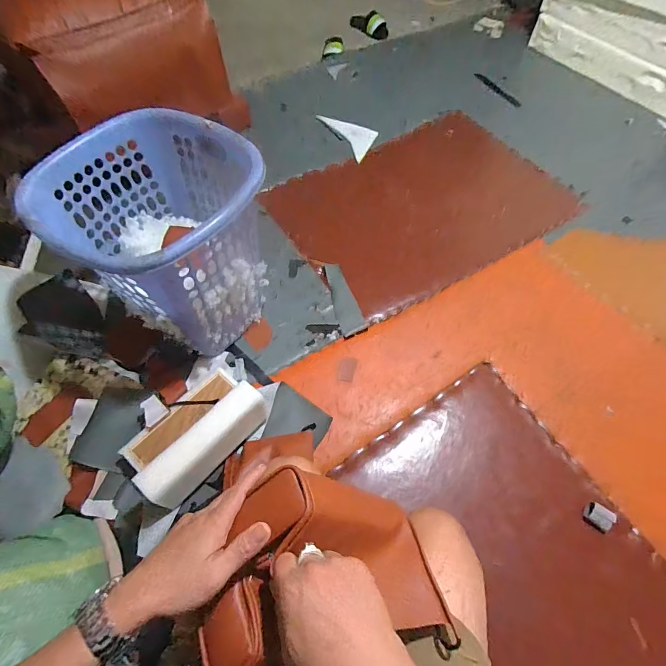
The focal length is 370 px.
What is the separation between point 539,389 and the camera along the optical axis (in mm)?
932

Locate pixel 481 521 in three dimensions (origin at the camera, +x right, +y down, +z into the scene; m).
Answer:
(0.313, 0.400, 0.758)

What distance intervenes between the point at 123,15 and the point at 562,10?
164.8cm

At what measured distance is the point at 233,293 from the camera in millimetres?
843

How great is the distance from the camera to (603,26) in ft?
4.907

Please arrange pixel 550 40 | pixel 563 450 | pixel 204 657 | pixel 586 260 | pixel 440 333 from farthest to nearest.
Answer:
pixel 550 40, pixel 586 260, pixel 440 333, pixel 563 450, pixel 204 657

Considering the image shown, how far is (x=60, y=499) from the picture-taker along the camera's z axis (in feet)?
2.442

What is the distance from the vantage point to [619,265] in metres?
1.196

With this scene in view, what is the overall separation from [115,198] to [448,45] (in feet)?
6.018

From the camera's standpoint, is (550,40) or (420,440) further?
(550,40)

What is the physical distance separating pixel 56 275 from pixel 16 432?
1.243 ft

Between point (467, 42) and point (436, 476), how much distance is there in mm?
2062

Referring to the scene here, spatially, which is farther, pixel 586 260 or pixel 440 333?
pixel 586 260

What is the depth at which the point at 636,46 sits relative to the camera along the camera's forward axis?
4.759 feet

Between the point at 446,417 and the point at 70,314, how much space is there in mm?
984

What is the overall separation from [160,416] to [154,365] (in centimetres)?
18.2

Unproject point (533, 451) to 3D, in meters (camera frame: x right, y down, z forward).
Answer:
(0.452, 0.270, 0.821)

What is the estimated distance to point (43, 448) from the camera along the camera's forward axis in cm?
76.5

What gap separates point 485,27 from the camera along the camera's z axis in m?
1.816

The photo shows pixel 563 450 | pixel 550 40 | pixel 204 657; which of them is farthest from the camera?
pixel 550 40

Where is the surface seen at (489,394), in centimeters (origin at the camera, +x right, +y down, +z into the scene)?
(39.3, 15.9, 92.2)

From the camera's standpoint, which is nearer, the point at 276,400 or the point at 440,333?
the point at 276,400

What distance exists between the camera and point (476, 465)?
0.823 meters
